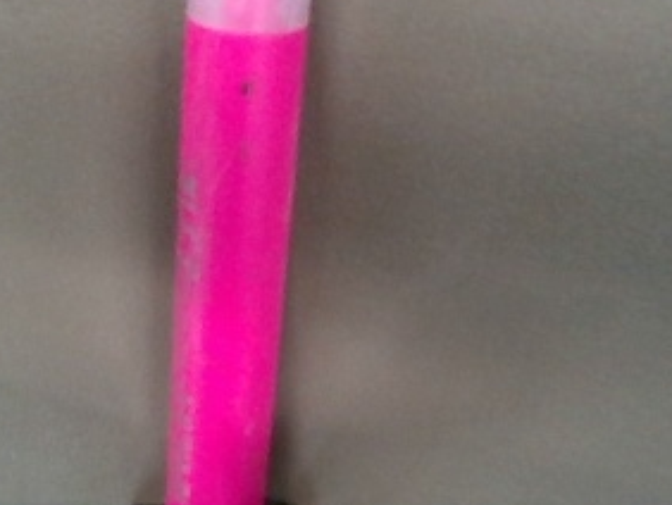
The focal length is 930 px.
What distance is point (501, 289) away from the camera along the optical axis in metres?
0.137

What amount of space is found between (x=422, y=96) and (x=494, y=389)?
0.048 meters

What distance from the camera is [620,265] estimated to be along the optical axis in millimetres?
135

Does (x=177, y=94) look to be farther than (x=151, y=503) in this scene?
No

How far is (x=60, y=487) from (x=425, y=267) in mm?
73

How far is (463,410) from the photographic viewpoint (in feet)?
0.479

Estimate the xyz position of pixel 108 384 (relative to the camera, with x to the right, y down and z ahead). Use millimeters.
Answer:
(-36, 21, 145)

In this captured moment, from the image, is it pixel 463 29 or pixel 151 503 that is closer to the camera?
pixel 463 29

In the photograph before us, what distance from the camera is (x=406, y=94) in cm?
12.4

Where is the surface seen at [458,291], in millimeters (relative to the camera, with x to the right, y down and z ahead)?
(18, 6, 137)

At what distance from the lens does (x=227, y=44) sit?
0.108 m

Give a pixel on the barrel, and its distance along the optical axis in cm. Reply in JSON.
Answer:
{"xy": [239, 260], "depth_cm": 11.9}

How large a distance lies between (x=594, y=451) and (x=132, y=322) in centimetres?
7.6

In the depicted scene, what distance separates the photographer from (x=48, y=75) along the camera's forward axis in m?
0.124

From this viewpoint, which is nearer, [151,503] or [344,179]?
[344,179]

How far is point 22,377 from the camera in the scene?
0.144m

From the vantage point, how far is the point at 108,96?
0.125 metres
